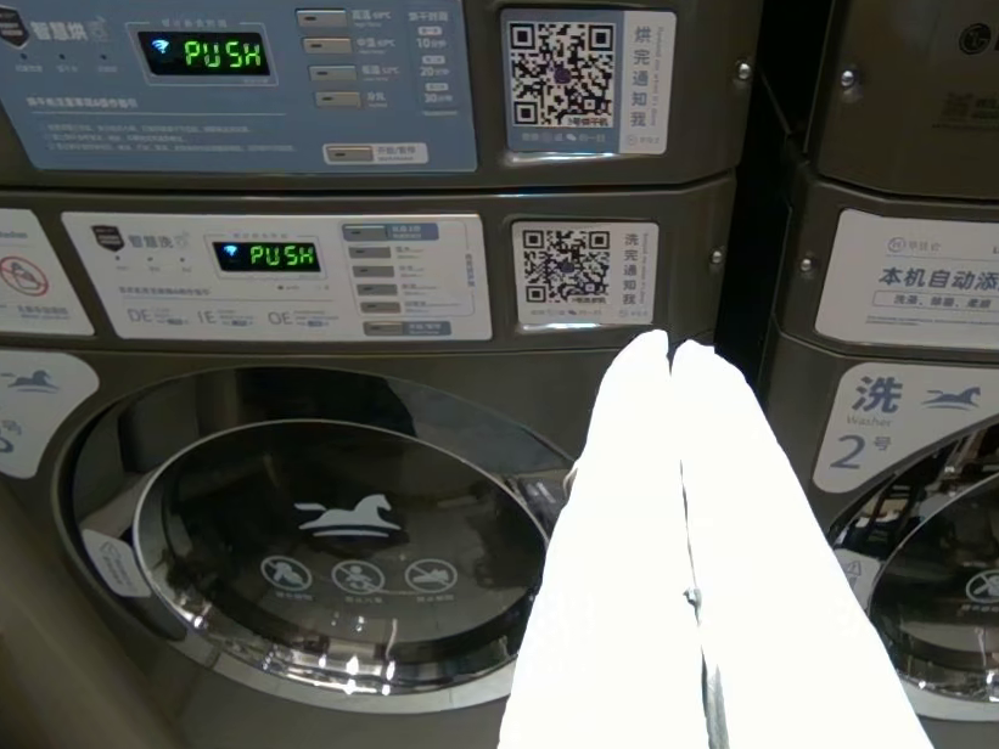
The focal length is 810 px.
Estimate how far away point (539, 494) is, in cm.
73.9
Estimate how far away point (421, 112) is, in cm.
48.2
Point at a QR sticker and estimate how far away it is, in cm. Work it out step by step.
Location: (561, 50)
Edge pixels: (510, 74), (616, 74)
Size in pixels = 616 - 510 = 106 px
Real size ~ 6.3 cm
Depth = focal length * real size / size in pixels = 810 * 6.3 / 106 = 48.1 cm
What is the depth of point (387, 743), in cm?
107.4
